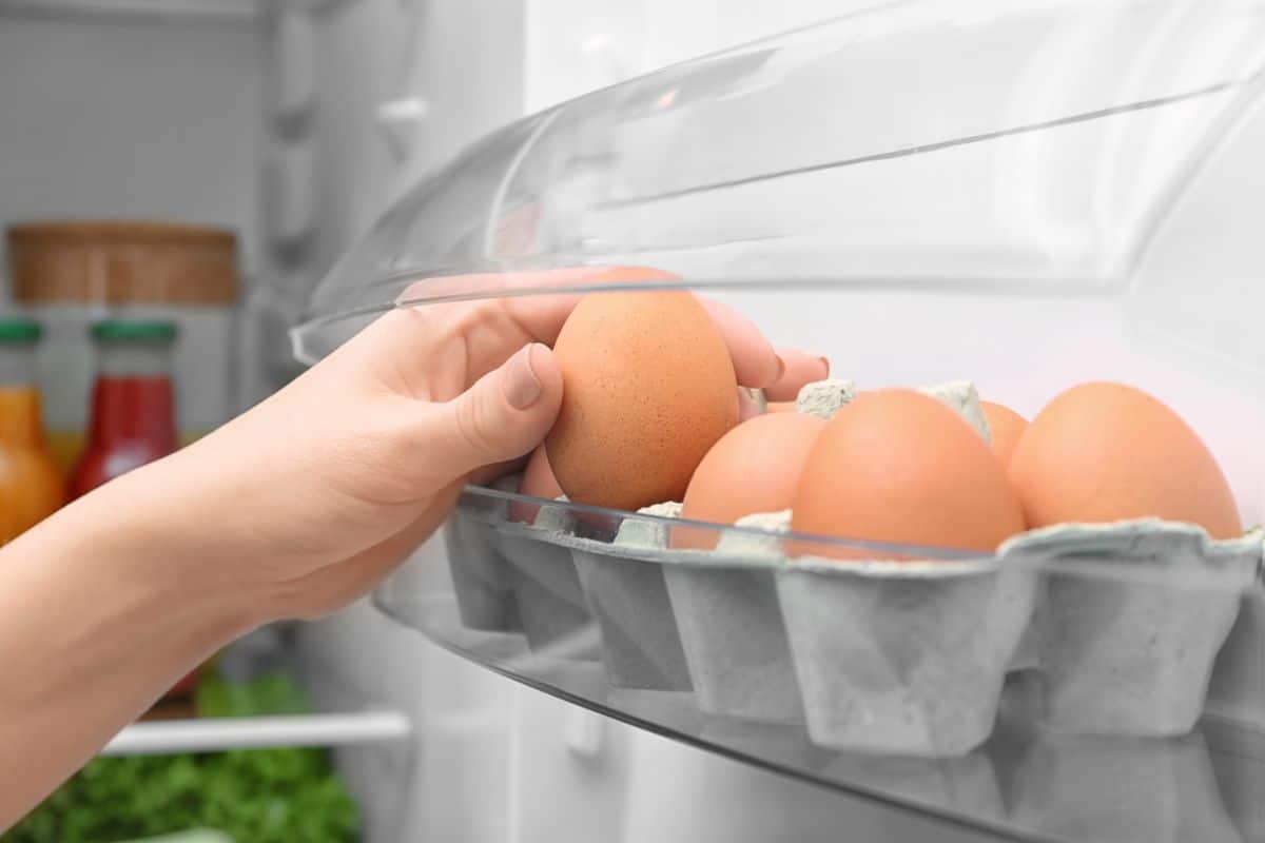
Q1. Wider than 0.09 m? I mean the brown egg at x=903, y=481. (yes/no)
A1. No

Q2. If you measured the bottle cap at x=134, y=331 with a tape, what would you get along its longest side?
A2. Approximately 0.037 m

Q3. Compute the real length of the wooden lid.
A3. Approximately 0.104 m

